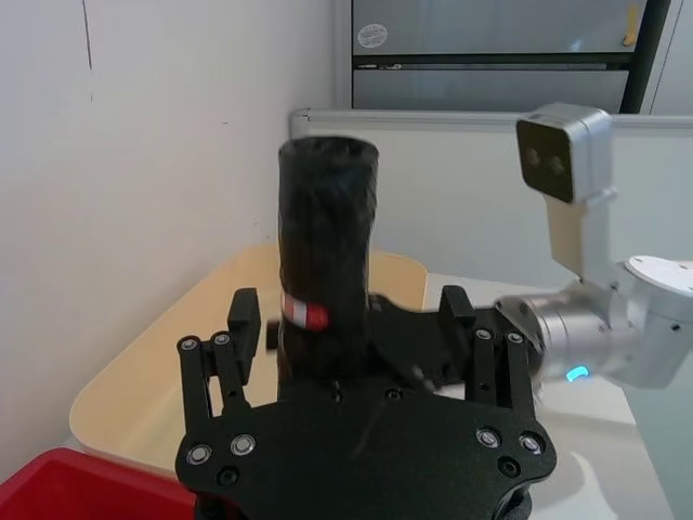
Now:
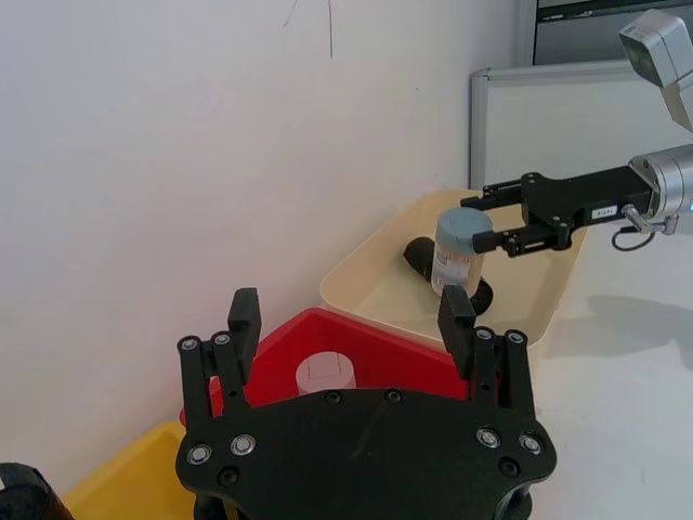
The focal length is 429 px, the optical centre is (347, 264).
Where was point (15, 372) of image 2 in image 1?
out of view
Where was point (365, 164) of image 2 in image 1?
[155, 213]
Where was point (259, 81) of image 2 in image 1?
out of view
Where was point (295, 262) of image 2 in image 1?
[37, 364]
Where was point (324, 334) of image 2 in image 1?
[73, 490]
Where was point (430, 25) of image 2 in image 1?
[238, 51]
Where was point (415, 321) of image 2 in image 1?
hidden
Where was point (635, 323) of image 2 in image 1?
hidden
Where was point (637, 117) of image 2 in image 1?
[452, 167]
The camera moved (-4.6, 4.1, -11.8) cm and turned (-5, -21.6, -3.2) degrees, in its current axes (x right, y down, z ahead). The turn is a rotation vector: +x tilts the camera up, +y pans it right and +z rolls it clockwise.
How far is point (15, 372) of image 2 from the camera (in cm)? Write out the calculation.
Match in image 1: out of view, so can't triangulate
Depth by eye ≈ 32.3 cm
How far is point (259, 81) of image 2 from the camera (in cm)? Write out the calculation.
Match in image 1: out of view, so can't triangulate
Depth by eye ≈ 44.5 cm
